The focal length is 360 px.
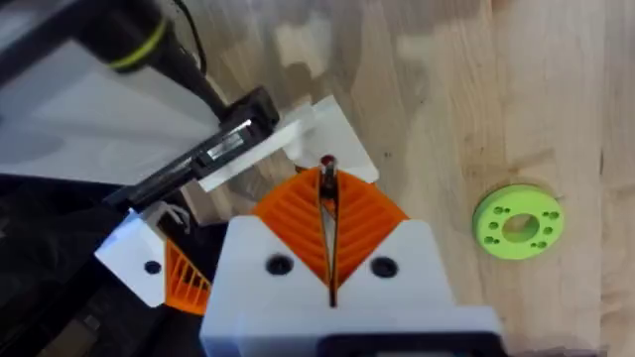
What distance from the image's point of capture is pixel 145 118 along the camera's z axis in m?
0.14

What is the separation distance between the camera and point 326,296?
10.7 centimetres

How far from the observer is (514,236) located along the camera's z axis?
0.41 meters

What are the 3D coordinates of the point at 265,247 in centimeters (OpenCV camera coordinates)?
(-1.9, 2.5, 12.4)

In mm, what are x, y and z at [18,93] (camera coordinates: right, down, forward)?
(-82, -22, 98)

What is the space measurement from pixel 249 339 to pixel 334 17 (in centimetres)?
31.0

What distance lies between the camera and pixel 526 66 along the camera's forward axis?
0.34 metres

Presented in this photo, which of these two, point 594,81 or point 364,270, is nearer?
point 364,270

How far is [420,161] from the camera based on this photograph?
0.39 m

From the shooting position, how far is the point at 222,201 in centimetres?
43.7

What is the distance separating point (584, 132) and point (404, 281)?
0.36 metres

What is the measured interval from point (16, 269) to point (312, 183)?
1196 mm

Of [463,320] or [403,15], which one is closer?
[463,320]

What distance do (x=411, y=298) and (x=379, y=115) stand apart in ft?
0.94

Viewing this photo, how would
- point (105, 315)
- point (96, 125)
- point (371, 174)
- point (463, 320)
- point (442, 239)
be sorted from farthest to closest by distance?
point (105, 315), point (442, 239), point (371, 174), point (96, 125), point (463, 320)

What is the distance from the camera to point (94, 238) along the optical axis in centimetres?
112.0

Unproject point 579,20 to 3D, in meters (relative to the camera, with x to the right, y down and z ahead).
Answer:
(0.230, -0.137, 0.323)

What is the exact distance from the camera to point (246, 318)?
0.327ft

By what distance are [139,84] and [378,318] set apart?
112 millimetres

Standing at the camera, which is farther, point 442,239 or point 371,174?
point 442,239

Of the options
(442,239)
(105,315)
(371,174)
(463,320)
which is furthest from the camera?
(105,315)

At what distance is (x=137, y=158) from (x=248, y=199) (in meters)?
0.27

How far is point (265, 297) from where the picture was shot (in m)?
0.11
